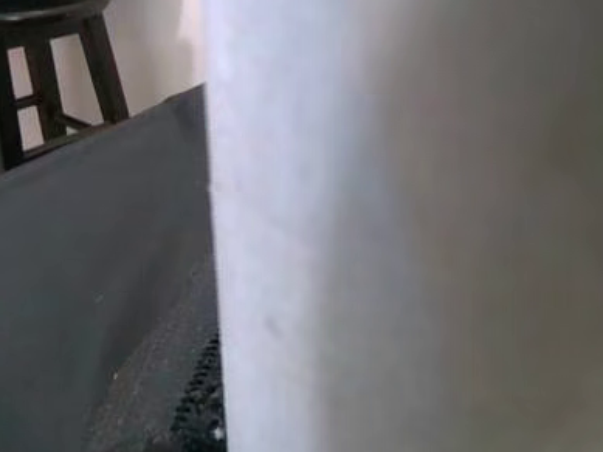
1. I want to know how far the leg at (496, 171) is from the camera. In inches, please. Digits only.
1.9
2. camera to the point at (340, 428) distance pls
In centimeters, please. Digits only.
6.4
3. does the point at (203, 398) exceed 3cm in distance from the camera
yes
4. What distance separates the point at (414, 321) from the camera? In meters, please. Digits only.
0.056
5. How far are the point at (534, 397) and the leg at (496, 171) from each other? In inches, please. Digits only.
0.9
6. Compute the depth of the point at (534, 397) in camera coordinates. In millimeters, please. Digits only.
59
